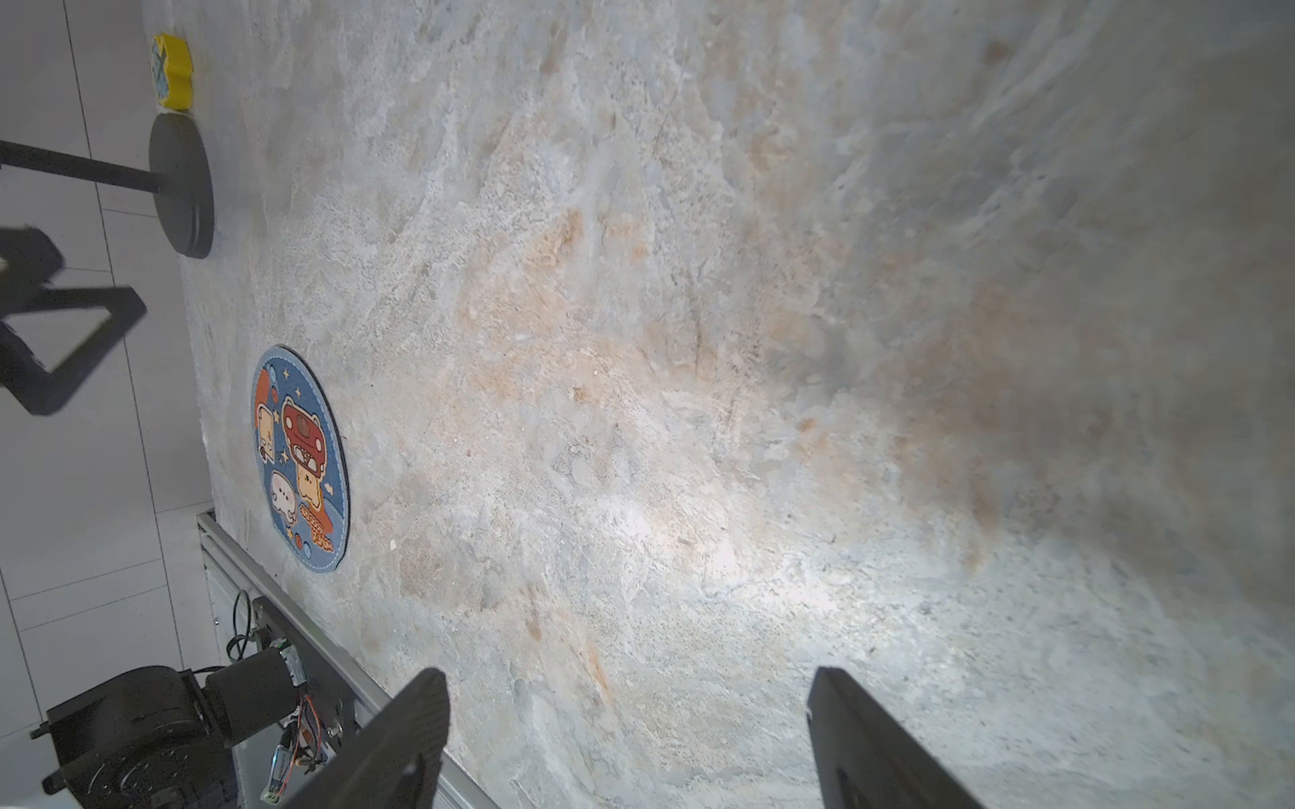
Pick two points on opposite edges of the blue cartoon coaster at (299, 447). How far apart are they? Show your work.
True size ~ 18.2 cm
Edge pixels: (277, 347), (322, 571)
Size in pixels = sqrt((322 - 277)**2 + (571 - 347)**2) = 228 px
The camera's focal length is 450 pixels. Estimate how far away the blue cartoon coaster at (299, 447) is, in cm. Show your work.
Depth = focal length * true size / size in pixels = 450 * 18.2 / 228 = 35.9 cm
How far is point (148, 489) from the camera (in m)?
0.586
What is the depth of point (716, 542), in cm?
17.0
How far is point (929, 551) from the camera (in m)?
0.131
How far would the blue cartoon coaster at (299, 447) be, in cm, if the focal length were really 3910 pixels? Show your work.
Depth = focal length * true size / size in pixels = 3910 * 18.2 / 228 = 312.1 cm
